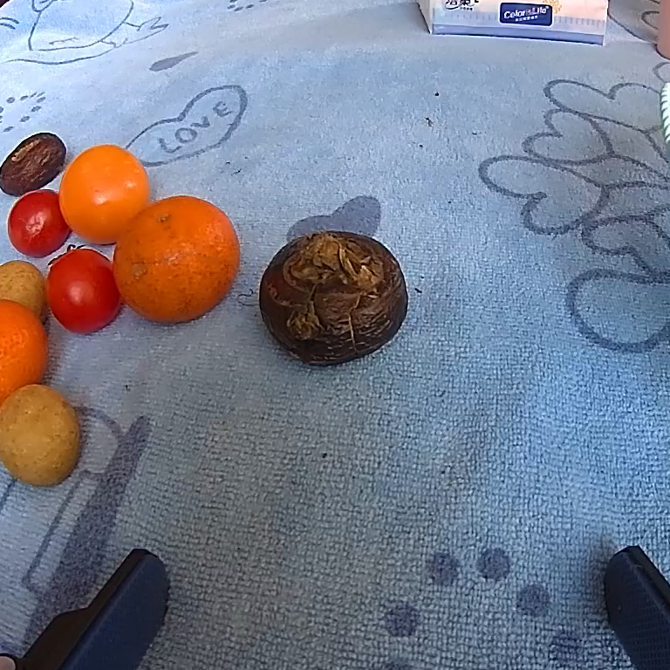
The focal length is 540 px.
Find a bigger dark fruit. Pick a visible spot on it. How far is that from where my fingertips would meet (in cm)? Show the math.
Where the fingertips would meet: at (385, 553), depth: about 12.9 cm
Bigger dark fruit: at (332, 297), depth: about 13.2 cm
Forward = object depth - fingertip depth = 13.2 - 12.9 = 0.3 cm
Right of the fingertips: about -1.3 cm
Down from the fingertips: about -6.3 cm
Distance = sqrt(forward^2 + right^2 + down^2) = sqrt(0.3^2 + (-1.3)^2 + (-6.3)^2) = 6.4 cm
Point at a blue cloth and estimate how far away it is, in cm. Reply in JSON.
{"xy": [475, 444], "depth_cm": 12.8}
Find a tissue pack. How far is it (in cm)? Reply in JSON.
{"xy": [515, 4], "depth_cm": 27.4}
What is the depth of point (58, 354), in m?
0.153
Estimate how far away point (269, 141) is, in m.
0.217
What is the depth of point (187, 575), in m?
0.110
